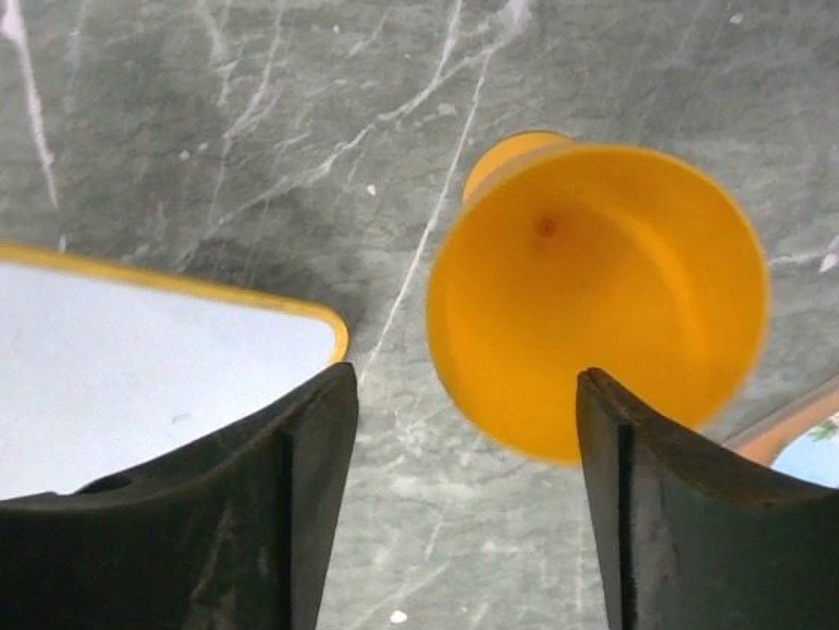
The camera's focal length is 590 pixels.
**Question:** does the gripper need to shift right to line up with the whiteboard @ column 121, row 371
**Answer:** No

